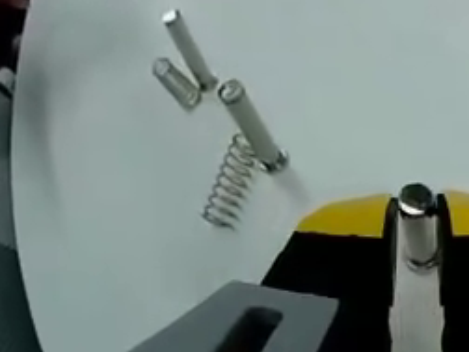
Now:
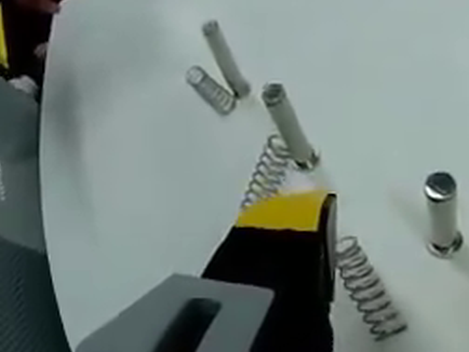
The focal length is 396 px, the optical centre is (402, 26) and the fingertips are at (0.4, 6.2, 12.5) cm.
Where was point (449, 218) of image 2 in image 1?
[424, 234]
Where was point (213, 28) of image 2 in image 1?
[176, 22]
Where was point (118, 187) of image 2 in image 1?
[85, 186]
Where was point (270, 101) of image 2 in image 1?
[228, 99]
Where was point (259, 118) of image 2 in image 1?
[225, 113]
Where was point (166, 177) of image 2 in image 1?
[131, 177]
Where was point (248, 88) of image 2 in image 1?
[214, 81]
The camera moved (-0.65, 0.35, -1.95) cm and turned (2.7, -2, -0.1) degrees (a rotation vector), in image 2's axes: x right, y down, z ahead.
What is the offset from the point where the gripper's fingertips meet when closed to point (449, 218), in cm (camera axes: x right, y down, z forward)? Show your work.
Same point in image 1: (424, 234)
Lens distortion: large, but it has little effect on this depth
Corrected for the turn = (424, 234) rotated by (-2.7, 2, 0.1) degrees = (438, 259)
Parallax in y = 259 − 218 = 41 px
Pixels from centre = 259 − 26 = 233 px
Depth = (focal length × move down − pixels from centre × move ahead) / parallax = (396 × 0.35 − 233 × (-1.95)) / 41 = (138.6 − (-454.35)) / 41 = 592.95 / 41 = 14.5 cm
Right of the camera ≈ 1.9 cm
Down from the camera ≈ 7.7 cm
From the fingertips = (right, down, depth) − fingertips = (1.9, 7.7, 14.5) − (0.4, 6.2, 12.5) = (1.5, 1.5, 2.0) cm
If I closed now, would that point be between the fingertips? no
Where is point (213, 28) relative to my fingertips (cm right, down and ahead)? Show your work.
Same point in image 1: (176, 22)
Lens distortion: too large to triangulate
Depth by eye ≈ 22.9 cm
Right of the camera ≈ -11.9 cm
Down from the camera ≈ 0.2 cm
From the fingertips = (right, down, depth) − fingertips = (-11.9, 0.2, 22.9) − (0.4, 6.2, 12.5) = (-12.3, -6.0, 10.4) cm
If I closed now, would that point be between the fingertips? no
